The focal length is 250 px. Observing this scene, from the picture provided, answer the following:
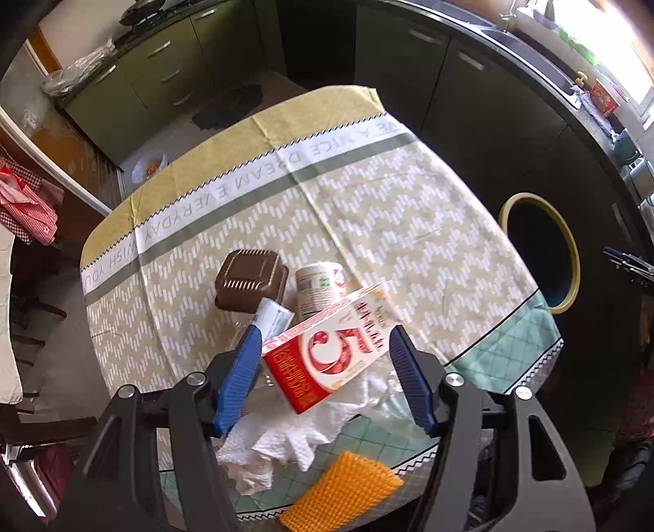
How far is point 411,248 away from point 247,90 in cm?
176.3

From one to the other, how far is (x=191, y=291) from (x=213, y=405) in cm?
23.7

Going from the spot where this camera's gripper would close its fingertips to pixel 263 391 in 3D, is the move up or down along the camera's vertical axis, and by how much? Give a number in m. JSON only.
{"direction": "down", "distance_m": 0.064}

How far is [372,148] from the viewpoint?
31.8cm

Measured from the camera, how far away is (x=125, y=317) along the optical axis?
26.1cm

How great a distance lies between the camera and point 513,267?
0.264m

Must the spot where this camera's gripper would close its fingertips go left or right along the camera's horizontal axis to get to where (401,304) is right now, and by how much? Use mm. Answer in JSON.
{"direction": "right", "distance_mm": 82}

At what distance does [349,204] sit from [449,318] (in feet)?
0.574

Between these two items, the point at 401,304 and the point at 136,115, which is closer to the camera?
the point at 401,304

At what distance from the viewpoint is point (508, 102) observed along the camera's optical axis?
43.6 cm

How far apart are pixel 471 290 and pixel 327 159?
246mm

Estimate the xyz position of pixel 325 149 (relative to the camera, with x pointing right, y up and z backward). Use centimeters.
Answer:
(0.1, 16.1, -31.9)

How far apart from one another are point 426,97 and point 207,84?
1.368m

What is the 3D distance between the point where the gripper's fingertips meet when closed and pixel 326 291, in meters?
0.090

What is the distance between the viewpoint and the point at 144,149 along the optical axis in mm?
1250

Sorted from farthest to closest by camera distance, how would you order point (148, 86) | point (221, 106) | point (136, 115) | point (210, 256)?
point (221, 106), point (136, 115), point (148, 86), point (210, 256)

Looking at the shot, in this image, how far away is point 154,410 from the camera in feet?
0.197

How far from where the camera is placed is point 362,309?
190 mm

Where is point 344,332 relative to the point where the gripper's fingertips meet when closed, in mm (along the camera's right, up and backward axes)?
(14, -12, -49)

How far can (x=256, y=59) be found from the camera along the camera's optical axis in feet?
4.042

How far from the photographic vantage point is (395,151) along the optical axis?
1.038 ft

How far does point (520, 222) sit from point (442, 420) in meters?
0.531

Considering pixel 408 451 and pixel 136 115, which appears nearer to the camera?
pixel 408 451

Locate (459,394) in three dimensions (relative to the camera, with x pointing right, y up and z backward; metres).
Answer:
(0.043, -0.040, -0.065)

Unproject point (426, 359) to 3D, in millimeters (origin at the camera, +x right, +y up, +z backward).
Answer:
(39, -35, -87)

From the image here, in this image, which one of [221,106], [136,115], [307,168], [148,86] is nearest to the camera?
[307,168]

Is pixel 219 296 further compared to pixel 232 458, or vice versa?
pixel 219 296
